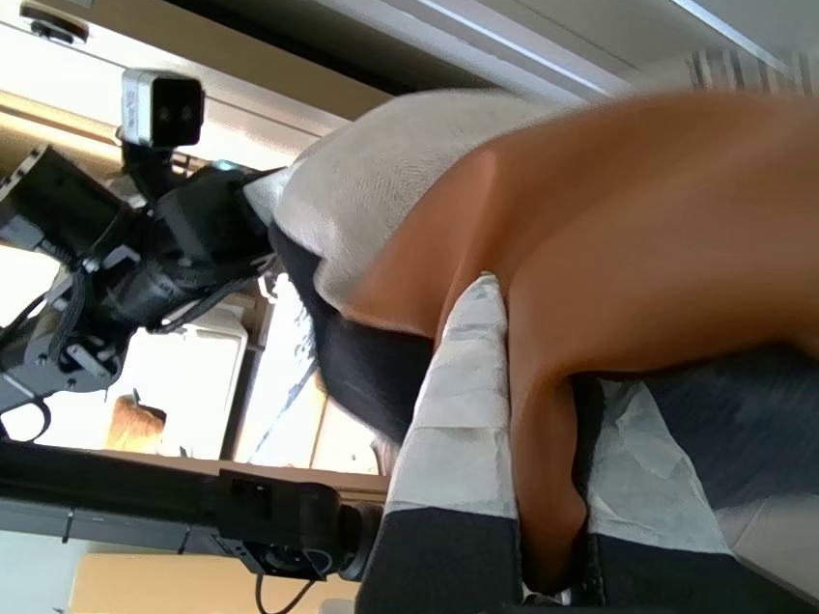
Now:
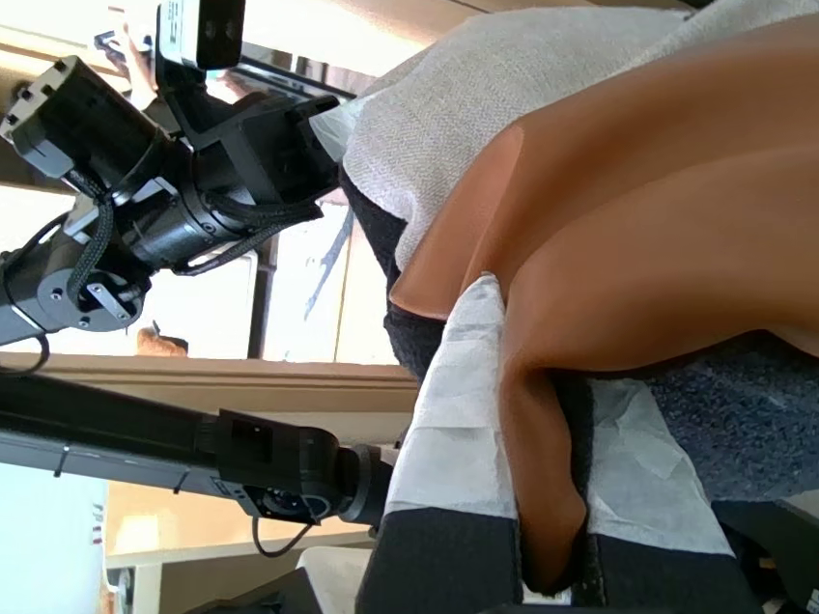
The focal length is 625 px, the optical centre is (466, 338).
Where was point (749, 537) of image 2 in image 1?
hidden
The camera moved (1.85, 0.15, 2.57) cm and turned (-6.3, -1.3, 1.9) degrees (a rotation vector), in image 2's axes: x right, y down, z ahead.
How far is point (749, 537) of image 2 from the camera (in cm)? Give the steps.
Same point in image 1: hidden, so can't triangulate
Estimated depth: about 63.3 cm
